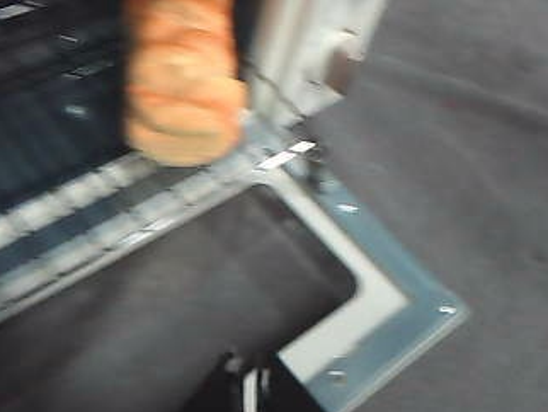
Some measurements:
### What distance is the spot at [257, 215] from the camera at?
46.9 cm.

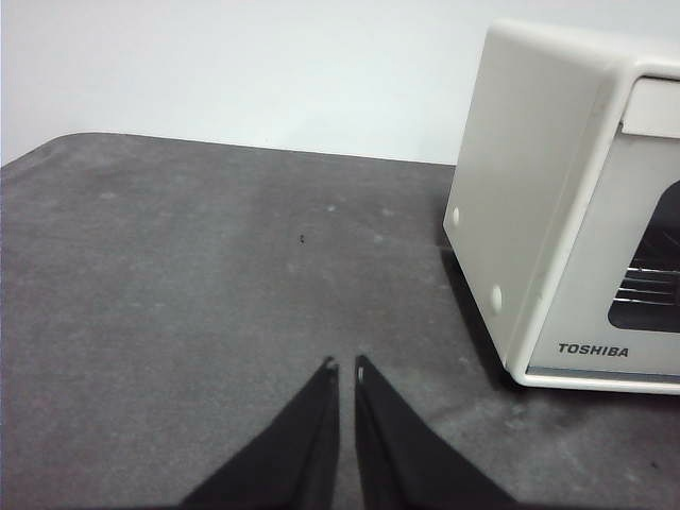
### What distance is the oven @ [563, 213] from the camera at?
23.3 cm.

